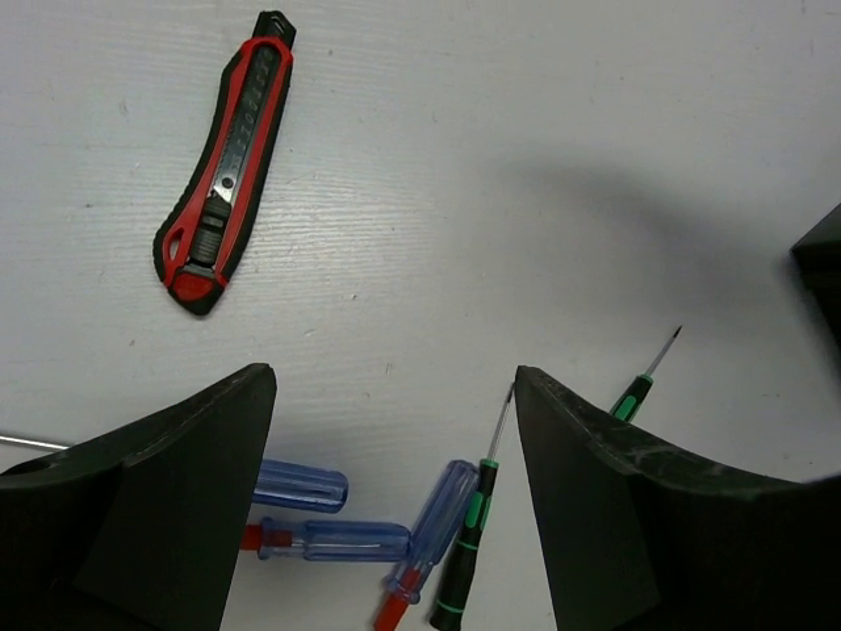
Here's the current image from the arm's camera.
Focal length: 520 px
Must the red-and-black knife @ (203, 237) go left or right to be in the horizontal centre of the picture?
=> right
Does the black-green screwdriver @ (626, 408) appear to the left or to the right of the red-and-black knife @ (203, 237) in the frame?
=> right
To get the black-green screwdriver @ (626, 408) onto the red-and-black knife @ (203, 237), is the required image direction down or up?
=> up
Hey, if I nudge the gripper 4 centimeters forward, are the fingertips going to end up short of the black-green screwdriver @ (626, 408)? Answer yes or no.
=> yes
